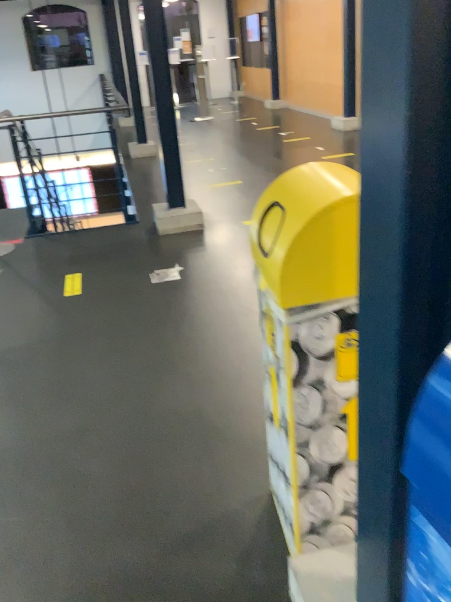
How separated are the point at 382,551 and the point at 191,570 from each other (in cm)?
68

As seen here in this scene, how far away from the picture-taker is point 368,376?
3.59ft

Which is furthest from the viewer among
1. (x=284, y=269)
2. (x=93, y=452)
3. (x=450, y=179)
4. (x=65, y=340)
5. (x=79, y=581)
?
(x=65, y=340)

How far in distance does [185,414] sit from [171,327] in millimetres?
847

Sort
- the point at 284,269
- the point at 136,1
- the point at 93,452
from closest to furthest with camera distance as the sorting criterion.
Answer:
the point at 284,269 → the point at 93,452 → the point at 136,1

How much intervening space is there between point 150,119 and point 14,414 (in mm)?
2909

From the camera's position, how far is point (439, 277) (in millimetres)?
903

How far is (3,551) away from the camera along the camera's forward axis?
5.91 ft

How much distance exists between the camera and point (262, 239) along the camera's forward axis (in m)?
1.47

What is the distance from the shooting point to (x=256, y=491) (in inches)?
76.8

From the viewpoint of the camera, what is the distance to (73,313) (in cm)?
346

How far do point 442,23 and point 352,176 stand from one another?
436 millimetres

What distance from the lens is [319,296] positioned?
128 centimetres

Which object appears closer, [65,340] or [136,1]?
[65,340]

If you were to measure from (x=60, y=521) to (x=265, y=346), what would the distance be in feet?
3.02

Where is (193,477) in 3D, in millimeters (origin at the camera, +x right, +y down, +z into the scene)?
(-110, 617, 2051)

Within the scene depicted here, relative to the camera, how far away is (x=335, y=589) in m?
1.42

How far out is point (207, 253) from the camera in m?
4.24

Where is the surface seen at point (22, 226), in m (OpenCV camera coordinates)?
(-1.70, -0.63, 4.84)

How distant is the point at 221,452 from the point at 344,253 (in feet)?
4.07

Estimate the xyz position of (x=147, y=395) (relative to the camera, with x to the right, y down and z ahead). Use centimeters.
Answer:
(-34, 42, 258)

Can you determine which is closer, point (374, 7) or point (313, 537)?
point (374, 7)

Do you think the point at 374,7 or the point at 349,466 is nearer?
the point at 374,7
